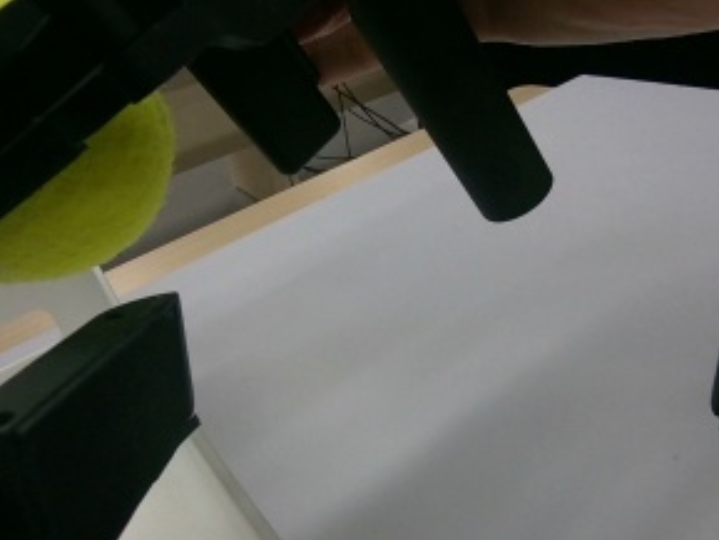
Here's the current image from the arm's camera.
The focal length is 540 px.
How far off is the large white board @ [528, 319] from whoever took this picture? Roughly 31.3 cm.
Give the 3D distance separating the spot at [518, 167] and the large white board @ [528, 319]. Roughly 18.8 cm.
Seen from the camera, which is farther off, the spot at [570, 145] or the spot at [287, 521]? The spot at [570, 145].
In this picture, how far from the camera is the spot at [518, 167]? Roughly 14.4 cm.
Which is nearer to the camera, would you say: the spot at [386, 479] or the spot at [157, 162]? The spot at [157, 162].
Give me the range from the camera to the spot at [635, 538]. Roughly 19.7 cm.
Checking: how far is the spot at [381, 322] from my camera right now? Roughly 33.8 cm.
